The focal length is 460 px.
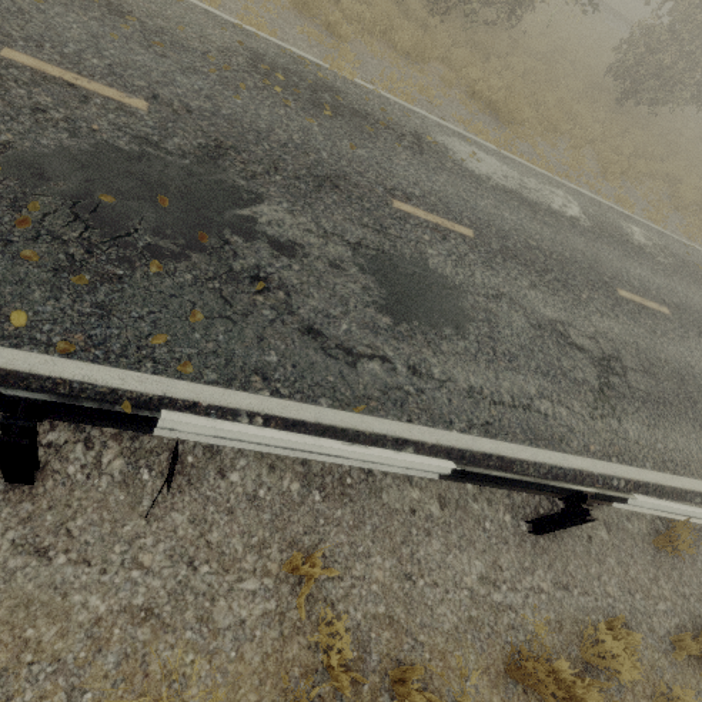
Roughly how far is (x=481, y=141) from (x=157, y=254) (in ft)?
26.8

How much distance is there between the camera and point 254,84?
22.4ft

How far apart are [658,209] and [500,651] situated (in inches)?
546

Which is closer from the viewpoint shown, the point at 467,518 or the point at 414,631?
the point at 414,631

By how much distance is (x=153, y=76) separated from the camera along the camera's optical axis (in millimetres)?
5784

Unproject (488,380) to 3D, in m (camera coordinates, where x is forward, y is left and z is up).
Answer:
(5.92, -1.74, -0.36)

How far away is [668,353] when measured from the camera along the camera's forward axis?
337 inches

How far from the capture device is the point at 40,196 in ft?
13.7

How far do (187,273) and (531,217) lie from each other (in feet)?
22.8

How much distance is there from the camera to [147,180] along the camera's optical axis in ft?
15.9

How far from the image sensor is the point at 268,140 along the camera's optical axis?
20.4 feet

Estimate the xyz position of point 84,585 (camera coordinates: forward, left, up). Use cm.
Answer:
(313, 185, -162)

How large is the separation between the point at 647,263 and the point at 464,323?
22.1ft

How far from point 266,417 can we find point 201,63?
5.50 metres

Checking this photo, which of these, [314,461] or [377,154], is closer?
[314,461]

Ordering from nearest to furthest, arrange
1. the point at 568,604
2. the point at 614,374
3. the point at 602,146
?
the point at 568,604 < the point at 614,374 < the point at 602,146

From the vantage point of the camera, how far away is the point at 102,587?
10.4 feet

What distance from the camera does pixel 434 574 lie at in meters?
4.45

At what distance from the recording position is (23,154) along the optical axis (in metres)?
4.28

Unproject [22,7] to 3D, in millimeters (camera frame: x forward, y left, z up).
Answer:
(5290, 4052, 4223)

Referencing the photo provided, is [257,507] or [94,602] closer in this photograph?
[94,602]

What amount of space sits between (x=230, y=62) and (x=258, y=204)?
3.13 m

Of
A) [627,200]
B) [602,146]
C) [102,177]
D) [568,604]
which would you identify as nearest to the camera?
[102,177]
